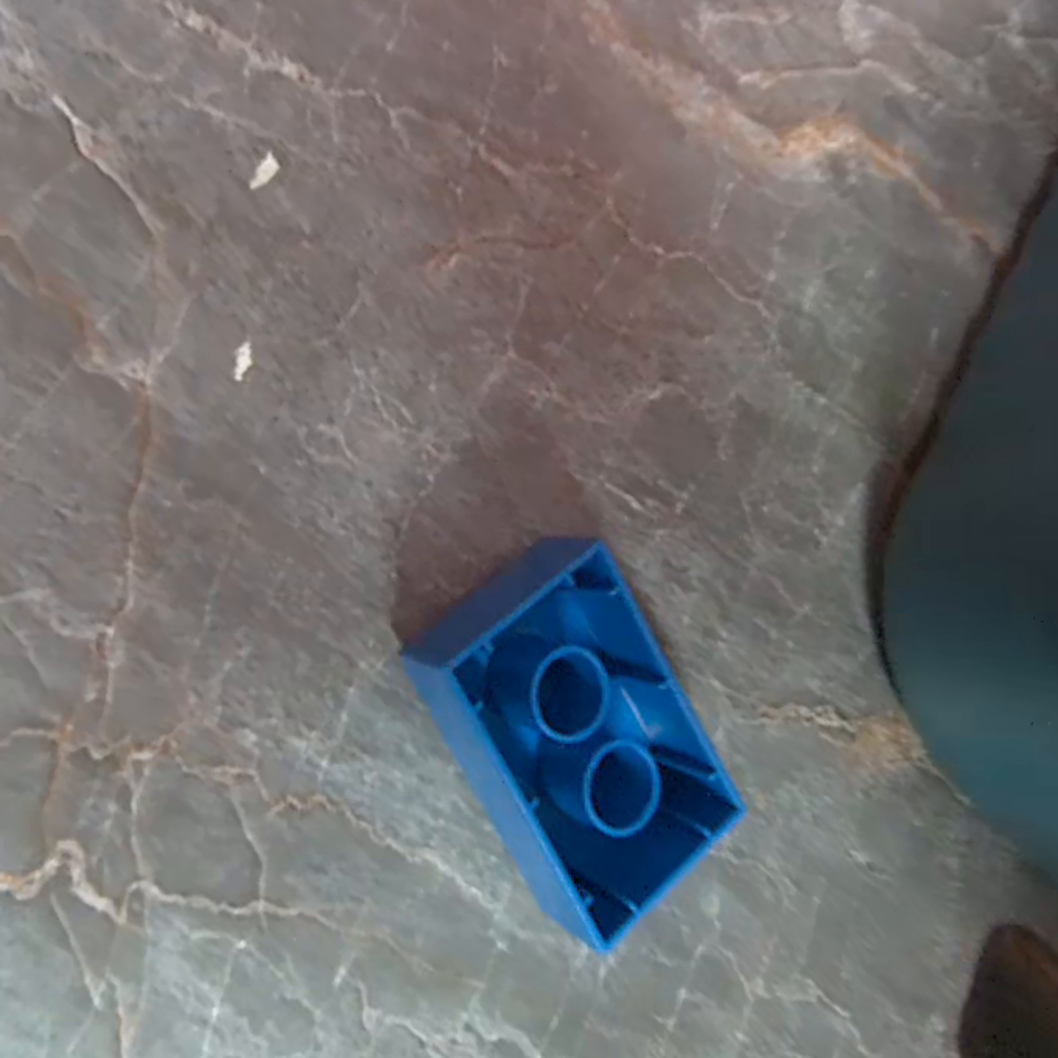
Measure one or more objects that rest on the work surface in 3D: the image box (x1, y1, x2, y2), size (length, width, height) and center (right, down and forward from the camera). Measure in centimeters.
1. blue toy brick: [403, 538, 745, 952]; [5.5, 3.6, 2.4]; [0.4, 2.8, 17.3] cm

